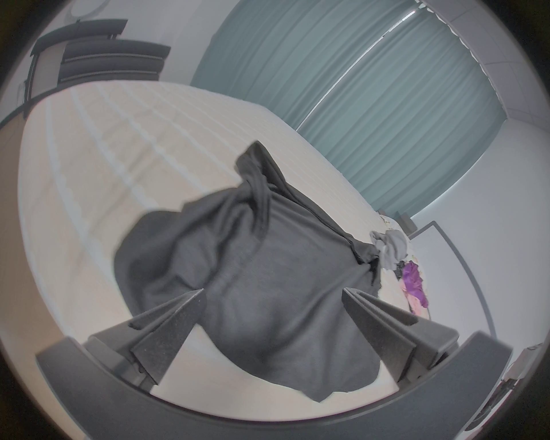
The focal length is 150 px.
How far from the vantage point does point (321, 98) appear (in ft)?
3.753

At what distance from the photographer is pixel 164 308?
60 millimetres

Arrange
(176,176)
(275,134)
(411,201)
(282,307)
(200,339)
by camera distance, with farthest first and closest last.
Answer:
1. (411,201)
2. (275,134)
3. (176,176)
4. (282,307)
5. (200,339)

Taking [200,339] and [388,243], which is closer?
[200,339]

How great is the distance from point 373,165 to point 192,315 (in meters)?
1.770

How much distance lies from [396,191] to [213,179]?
1892 mm

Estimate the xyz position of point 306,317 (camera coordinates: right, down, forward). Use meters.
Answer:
(0.040, 0.122, 0.165)

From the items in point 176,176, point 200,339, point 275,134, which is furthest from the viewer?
point 275,134

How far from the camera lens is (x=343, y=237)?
37.5cm

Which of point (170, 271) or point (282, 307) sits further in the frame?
point (282, 307)

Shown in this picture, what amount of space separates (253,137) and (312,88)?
129.9 centimetres

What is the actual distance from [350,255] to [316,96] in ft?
5.010

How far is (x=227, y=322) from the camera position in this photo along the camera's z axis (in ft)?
0.382

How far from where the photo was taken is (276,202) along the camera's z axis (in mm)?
273

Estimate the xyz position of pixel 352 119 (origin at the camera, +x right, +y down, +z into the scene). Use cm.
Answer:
(74.9, -97.5, 116.3)

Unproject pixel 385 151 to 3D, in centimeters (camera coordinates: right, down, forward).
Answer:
(112.0, -69.6, 120.3)

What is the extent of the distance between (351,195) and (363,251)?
1.856 feet

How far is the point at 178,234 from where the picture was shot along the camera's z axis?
0.137 meters

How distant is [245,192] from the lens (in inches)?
9.00

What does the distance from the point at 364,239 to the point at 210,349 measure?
0.579 m

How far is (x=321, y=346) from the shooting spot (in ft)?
0.480

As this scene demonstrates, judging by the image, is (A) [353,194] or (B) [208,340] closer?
(B) [208,340]

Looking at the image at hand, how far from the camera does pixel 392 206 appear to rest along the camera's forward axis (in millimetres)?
1491
